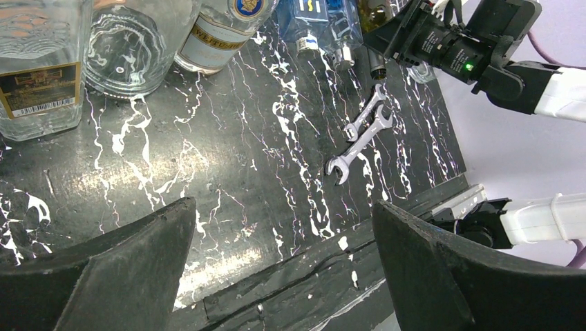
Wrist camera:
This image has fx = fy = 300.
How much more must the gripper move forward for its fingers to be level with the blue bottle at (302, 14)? Measured along the approach axis, the fingertips are short of the blue bottle at (302, 14) by 344 mm.
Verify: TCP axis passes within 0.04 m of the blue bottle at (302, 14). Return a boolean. false
